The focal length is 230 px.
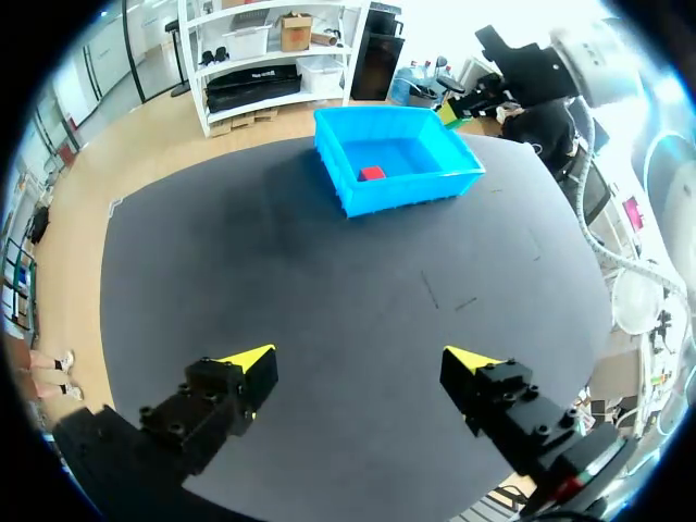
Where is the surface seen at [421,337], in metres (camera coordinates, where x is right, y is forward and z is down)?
(0.075, 0.256, 0.085)

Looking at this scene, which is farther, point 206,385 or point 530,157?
point 530,157

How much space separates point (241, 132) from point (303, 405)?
169.3 centimetres

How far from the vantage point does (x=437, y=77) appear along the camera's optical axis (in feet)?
4.879

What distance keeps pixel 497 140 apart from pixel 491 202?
1.007ft

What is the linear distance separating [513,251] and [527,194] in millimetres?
222

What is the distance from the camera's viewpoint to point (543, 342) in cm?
28.2

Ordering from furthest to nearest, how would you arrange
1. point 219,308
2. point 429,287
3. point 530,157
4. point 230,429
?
point 530,157 → point 429,287 → point 219,308 → point 230,429

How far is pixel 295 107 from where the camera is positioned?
1.433 m

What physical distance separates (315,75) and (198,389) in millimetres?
1780

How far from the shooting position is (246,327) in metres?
0.226

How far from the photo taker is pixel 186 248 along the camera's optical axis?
243 mm

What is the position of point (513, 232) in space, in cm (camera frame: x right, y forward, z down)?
(29.3, 35.7, -6.4)

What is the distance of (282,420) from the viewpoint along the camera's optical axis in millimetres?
195

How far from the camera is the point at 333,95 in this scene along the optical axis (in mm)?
1379

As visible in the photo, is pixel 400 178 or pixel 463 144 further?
pixel 463 144

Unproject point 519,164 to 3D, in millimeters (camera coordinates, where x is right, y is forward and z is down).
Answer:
(446, 474, -282)

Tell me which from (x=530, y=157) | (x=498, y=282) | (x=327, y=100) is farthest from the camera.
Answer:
(x=327, y=100)

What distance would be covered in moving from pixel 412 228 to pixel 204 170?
34.7 cm

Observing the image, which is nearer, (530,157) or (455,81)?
(530,157)

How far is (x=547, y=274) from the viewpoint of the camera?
1.118 feet

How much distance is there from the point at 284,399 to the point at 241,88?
5.774 ft

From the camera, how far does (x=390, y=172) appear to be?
0.339 m
